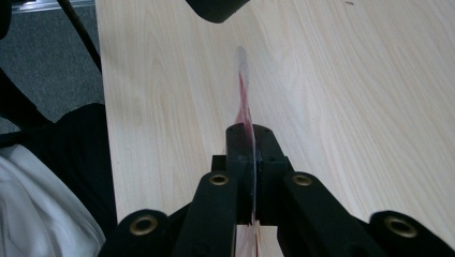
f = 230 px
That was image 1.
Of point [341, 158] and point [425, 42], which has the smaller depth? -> point [341, 158]
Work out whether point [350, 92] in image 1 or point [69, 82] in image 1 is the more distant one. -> point [69, 82] in image 1
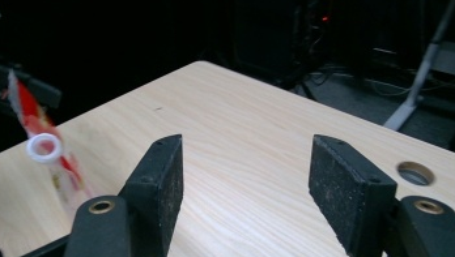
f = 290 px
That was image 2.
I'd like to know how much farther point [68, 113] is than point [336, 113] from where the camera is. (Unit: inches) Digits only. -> 28
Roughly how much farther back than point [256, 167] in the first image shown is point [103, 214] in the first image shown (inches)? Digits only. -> 9
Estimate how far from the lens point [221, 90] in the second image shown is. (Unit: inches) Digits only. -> 25
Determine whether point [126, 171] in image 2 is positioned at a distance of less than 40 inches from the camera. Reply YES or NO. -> YES
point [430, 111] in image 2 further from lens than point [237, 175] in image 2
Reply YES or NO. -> YES
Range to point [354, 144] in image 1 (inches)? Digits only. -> 12
